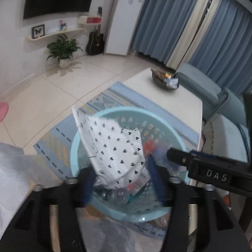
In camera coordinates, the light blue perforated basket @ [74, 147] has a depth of 21.4 cm.
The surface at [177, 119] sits 73.0 cm from the camera.
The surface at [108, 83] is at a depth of 145.4 cm.
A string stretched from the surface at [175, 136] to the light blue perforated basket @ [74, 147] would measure 24.8 cm.
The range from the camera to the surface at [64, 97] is 112.6 cm.
